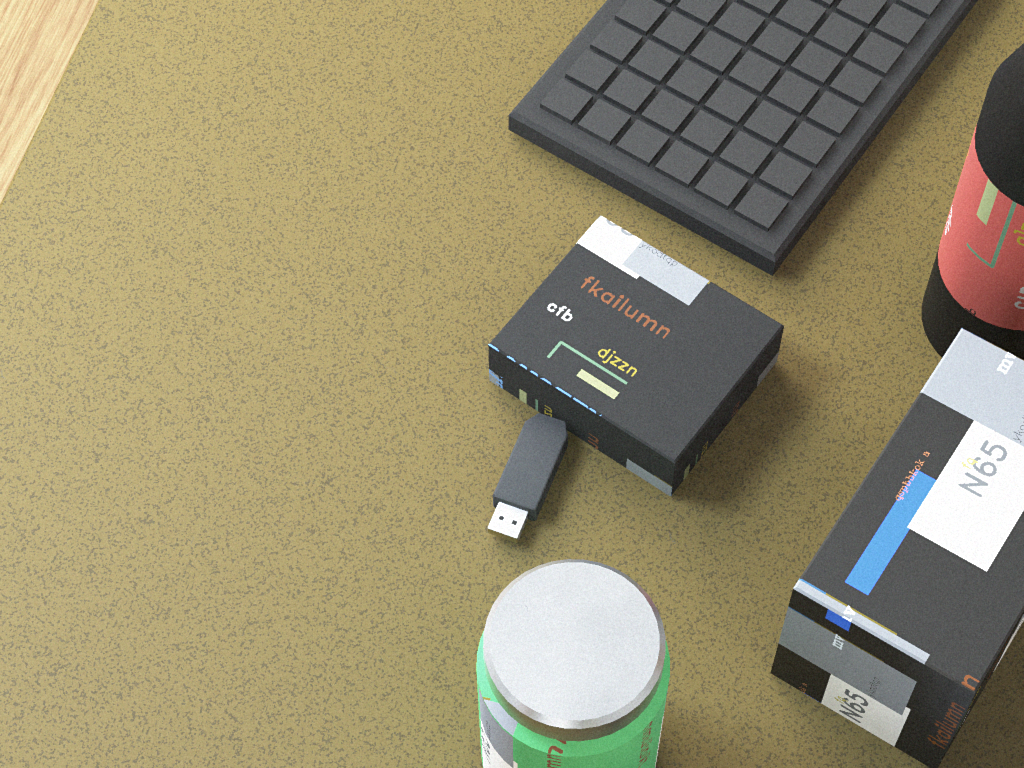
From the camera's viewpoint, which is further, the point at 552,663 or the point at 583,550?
the point at 583,550

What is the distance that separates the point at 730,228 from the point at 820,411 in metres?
0.084

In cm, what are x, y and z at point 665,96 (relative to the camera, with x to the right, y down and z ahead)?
(6.4, -12.0, 86.9)

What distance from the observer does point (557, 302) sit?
80.5 centimetres

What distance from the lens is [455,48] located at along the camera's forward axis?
0.904 meters

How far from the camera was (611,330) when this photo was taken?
2.619 feet

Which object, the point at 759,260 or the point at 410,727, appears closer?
the point at 410,727

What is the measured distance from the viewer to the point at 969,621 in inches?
27.01

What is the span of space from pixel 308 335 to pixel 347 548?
0.315 ft

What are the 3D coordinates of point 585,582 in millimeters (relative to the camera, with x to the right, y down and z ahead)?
(23, 63, 660)

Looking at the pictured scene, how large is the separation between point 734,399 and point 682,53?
0.558 feet

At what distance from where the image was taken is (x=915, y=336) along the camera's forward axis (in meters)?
0.830

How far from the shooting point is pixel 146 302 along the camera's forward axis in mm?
840

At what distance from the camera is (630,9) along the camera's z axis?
0.892m

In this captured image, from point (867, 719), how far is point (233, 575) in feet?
0.784

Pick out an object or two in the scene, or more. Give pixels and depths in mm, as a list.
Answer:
- box [635, 354]: 793 mm
- plug [528, 475]: 788 mm

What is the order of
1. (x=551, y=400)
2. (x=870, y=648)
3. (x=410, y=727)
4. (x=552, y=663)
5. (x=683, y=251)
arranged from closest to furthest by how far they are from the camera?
1. (x=552, y=663)
2. (x=870, y=648)
3. (x=410, y=727)
4. (x=551, y=400)
5. (x=683, y=251)

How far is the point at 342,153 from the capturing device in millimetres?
876
